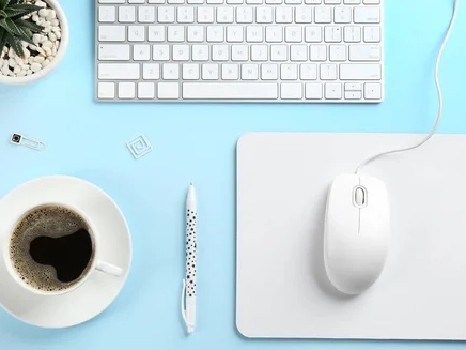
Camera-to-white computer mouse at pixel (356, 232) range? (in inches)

30.7 in

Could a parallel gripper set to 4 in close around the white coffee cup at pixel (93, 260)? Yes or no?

yes

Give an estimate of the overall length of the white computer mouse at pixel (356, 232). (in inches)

4.3 in

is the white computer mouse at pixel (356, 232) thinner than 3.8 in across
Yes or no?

yes

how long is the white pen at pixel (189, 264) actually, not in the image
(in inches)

5.7 in

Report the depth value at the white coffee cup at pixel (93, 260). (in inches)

30.7 in

